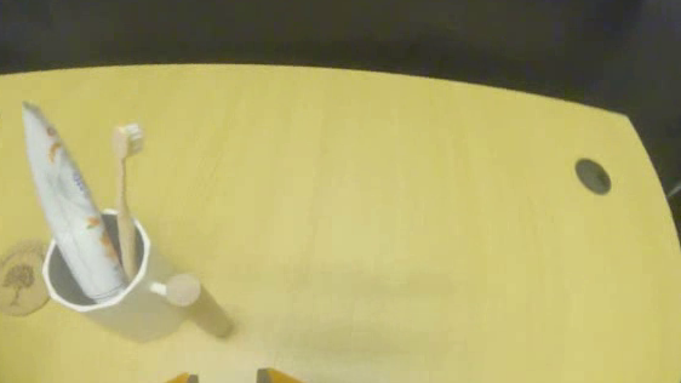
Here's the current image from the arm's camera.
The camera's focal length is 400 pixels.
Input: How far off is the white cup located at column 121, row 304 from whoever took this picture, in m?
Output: Around 0.190 m.
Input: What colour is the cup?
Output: White
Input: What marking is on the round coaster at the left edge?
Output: A dark tree design
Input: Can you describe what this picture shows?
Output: A cup holding a toothbrush and a tube stands on a pale yellowish table, with a round coaster and a small wooden-looking object beside it.
